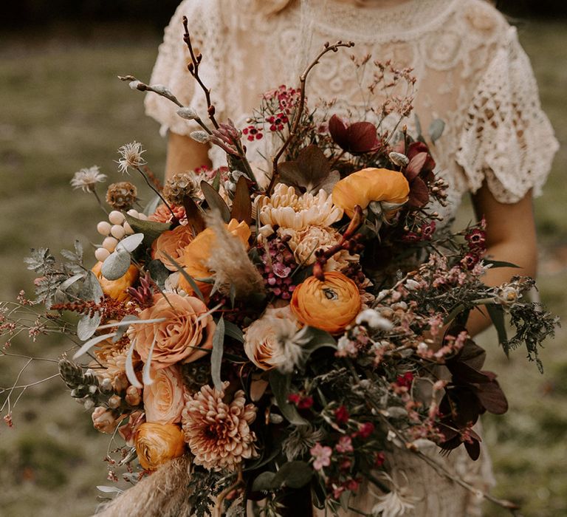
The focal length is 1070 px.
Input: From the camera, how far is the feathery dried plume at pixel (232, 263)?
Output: Approx. 87.7 cm.
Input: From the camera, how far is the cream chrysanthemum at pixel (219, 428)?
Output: Approx. 91.3 cm.
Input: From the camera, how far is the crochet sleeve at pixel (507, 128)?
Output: Approx. 125.5 cm.
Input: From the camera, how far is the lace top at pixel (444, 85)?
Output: Approx. 126.4 cm.
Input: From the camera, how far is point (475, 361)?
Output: Approx. 96.9 cm.
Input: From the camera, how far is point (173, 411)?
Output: Approx. 93.2 cm.
